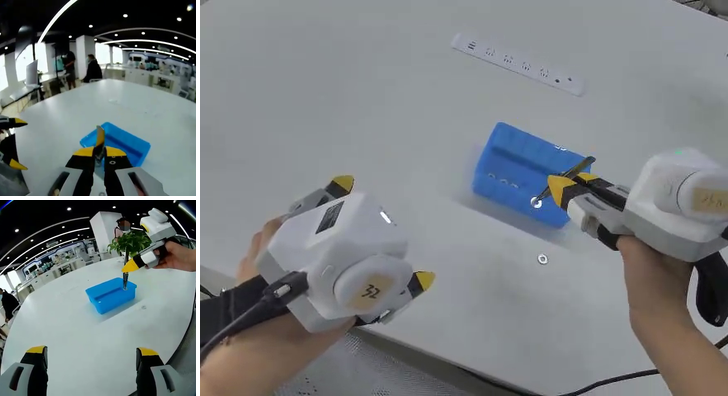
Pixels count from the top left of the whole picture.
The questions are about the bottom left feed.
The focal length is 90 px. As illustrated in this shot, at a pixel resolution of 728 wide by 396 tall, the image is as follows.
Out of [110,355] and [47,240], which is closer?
[110,355]

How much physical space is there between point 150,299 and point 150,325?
0.13 metres

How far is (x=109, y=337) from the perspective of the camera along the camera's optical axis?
8.29 inches

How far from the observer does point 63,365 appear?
0.16 m

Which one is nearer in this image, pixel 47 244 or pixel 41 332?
pixel 41 332

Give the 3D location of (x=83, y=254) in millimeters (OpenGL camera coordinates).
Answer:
(-450, 1428, -2553)

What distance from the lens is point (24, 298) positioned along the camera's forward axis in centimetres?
245.9

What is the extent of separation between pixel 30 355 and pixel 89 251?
3.73 m

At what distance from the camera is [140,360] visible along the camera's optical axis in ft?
0.22

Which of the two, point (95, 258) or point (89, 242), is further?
point (89, 242)

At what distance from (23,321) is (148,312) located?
64.9 centimetres

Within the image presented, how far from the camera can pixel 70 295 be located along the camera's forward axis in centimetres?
46.3

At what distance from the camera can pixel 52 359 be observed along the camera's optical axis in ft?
0.57

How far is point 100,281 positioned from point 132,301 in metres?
0.27

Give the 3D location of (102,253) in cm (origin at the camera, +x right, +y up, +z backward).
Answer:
(19.9, 168.5, -295.9)

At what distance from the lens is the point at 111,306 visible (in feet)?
0.94

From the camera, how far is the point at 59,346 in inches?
8.33
